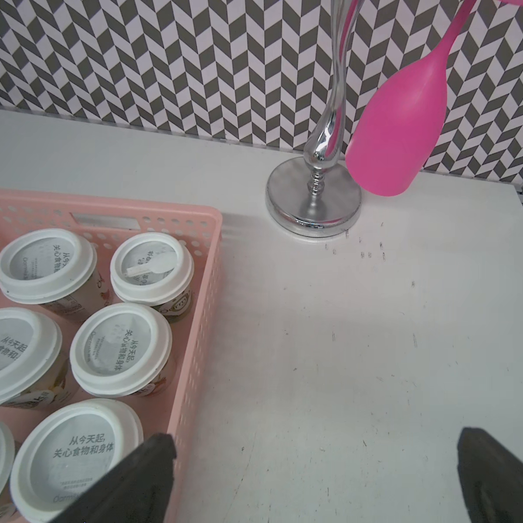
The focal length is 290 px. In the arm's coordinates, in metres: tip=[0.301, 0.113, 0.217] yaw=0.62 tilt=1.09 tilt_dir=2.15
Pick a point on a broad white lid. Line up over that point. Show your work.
Broad white lid: at (83, 440)
Spot straight below the gripper: (279, 479)
Offset right in the image ~ -0.141 m
Offset up in the image ~ 0.014 m
Image right, in the arm's axes = (cos(yaw), sin(yaw)) = (cos(0.62), sin(0.62)) = (0.814, 0.581)
Image up, in the arm's axes = (-sin(yaw), cos(yaw)) = (-0.581, 0.814)
Move = offset right * image right + offset up * image up = -0.141 * (0.814, 0.581) + 0.014 * (-0.581, 0.814) = (-0.123, -0.071) m
New position = tip + move = (0.301, 0.113) + (-0.123, -0.071) = (0.178, 0.042) m
Distance to move = sqrt((-0.123)**2 + (-0.071)**2) = 0.142 m
Already lined up (within 0.02 m)? 0.142 >= 0.02, so no
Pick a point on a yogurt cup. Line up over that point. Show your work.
Yogurt cup: at (1, 360)
Spot straight below the gripper: (279, 479)
Offset right in the image ~ -0.221 m
Offset up in the image ~ 0.063 m
Image right, in the arm's axes = (cos(yaw), sin(yaw)) = (cos(0.62), sin(0.62)) = (0.814, 0.581)
Image up, in the arm's axes = (-sin(yaw), cos(yaw)) = (-0.581, 0.814)
Move = offset right * image right + offset up * image up = -0.221 * (0.814, 0.581) + 0.063 * (-0.581, 0.814) = (-0.216, -0.077) m
New position = tip + move = (0.301, 0.113) + (-0.216, -0.077) = (0.085, 0.036) m
Distance to move = sqrt((-0.216)**2 + (-0.077)**2) = 0.229 m
Already lined up (within 0.02 m)? 0.229 >= 0.02, so no
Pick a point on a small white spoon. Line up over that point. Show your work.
Small white spoon: at (161, 264)
Spot straight below the gripper: (279, 479)
Offset right in the image ~ -0.124 m
Offset up in the image ~ 0.155 m
Image right, in the arm's axes = (cos(yaw), sin(yaw)) = (cos(0.62), sin(0.62)) = (0.814, 0.581)
Image up, in the arm's axes = (-sin(yaw), cos(yaw)) = (-0.581, 0.814)
Move = offset right * image right + offset up * image up = -0.124 * (0.814, 0.581) + 0.155 * (-0.581, 0.814) = (-0.191, 0.054) m
New position = tip + move = (0.301, 0.113) + (-0.191, 0.054) = (0.110, 0.167) m
Distance to move = sqrt((-0.191)**2 + 0.054**2) = 0.198 m
Already lined up (within 0.02 m)? 0.198 >= 0.02, so no
